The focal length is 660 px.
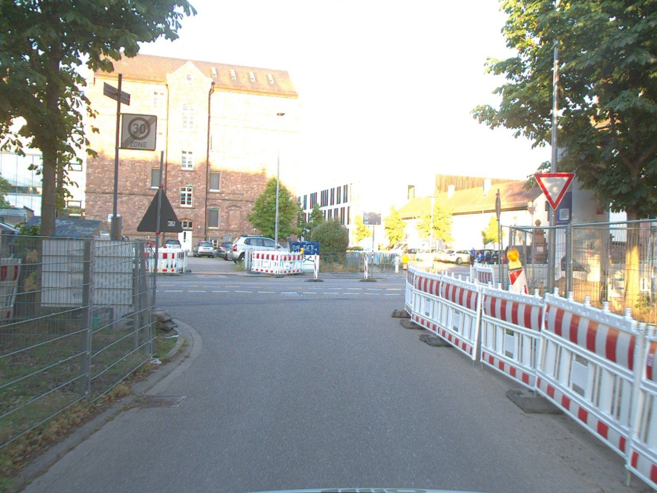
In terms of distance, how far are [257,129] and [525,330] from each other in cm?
6775

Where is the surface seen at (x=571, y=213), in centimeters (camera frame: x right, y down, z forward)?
(592, -78, 1602)

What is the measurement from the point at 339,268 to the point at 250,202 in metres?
36.8

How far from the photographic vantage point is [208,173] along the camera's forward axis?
234 feet

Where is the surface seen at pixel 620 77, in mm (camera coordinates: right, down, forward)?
(5379, -2969, 12114)

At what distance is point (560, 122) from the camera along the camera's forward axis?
574 inches

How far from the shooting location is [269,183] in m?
66.3

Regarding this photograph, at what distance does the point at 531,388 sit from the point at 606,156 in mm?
7427

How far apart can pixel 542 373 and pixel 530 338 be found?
1.84 ft

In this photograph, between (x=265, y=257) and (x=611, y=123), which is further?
(x=265, y=257)

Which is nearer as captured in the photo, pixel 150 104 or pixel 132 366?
pixel 132 366

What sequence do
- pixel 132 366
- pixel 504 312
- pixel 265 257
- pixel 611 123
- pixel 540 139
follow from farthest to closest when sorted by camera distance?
pixel 265 257
pixel 540 139
pixel 611 123
pixel 504 312
pixel 132 366

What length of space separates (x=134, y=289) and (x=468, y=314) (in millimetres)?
4723

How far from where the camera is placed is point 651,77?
1196cm

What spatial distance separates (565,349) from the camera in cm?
643

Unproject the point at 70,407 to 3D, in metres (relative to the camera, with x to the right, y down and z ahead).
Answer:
(-2.32, 1.38, 6.02)

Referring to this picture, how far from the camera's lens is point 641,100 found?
12.0 metres

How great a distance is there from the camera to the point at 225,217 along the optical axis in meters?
72.2

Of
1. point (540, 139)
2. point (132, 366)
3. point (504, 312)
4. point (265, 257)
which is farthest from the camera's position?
point (265, 257)

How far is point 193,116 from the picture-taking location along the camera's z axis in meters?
70.7

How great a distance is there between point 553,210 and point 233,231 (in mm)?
58950

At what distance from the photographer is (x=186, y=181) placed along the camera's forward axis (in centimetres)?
7030

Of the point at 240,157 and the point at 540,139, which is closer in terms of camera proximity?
the point at 540,139
